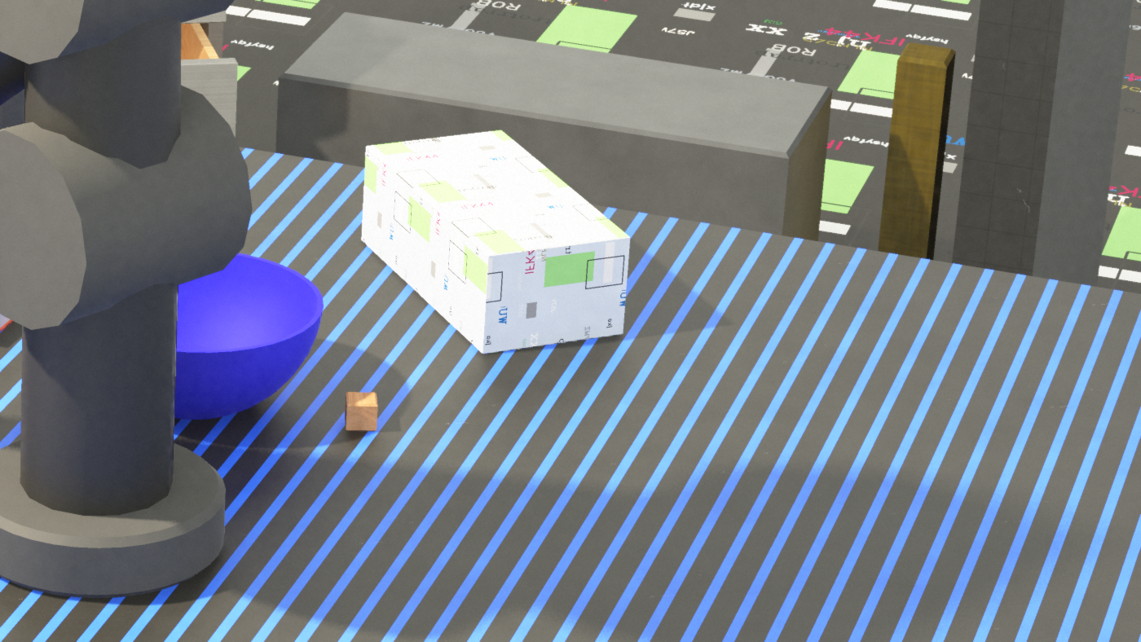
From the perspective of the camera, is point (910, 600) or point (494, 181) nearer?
point (910, 600)

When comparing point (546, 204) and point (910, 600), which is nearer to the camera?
point (910, 600)

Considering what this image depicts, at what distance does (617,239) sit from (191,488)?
380mm

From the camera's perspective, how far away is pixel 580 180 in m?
3.959

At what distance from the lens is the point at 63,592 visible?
7.136ft

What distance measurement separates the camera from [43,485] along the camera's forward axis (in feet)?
7.187

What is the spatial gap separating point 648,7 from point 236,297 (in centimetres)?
301.9

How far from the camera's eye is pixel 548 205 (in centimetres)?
253.6

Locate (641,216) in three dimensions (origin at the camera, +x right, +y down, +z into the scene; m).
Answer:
(0.045, -0.067, 2.698)

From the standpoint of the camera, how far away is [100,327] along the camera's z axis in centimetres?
214.5

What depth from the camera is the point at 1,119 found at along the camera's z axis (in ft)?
8.941

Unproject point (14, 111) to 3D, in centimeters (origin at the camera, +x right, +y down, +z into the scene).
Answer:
(-35.9, -13.5, 273.3)

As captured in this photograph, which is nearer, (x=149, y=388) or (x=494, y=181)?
(x=149, y=388)

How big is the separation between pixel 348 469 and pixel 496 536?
10.9 cm

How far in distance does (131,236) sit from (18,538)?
0.178 metres

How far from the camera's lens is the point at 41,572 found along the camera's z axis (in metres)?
2.173

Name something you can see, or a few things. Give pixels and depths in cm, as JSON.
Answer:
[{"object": "block", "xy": [361, 411], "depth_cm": 237.6}]

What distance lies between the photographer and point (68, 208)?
208.9 cm
